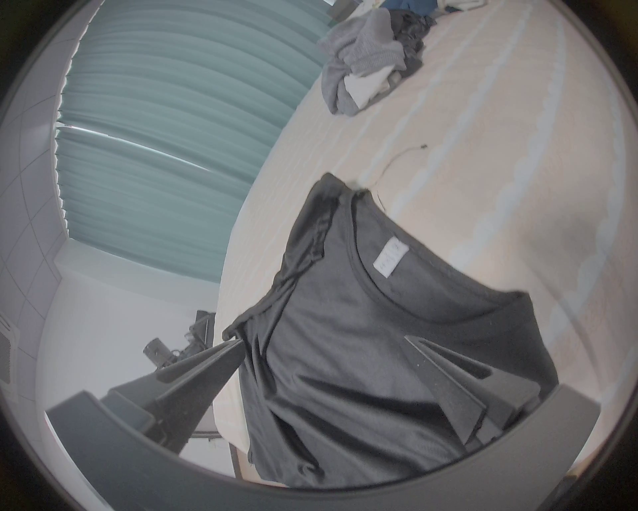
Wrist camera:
Query: Nearer to camera: point <435, 188>, or point <175, 279>?
Result: point <435, 188>
Query: how far point <435, 188> from point <171, 230>
Use mm.
Result: roughly 2298 millimeters
Query: Does the camera see point <181, 291> from a shorter distance than point <434, 248>? Yes or no?
Result: no
Query: I'd like to know which is nearer the camera: point <297, 363> or point <171, 230>.
Result: point <297, 363>
Query: Camera distance of point <368, 378> (mm)?
Result: roughly 125 millimeters
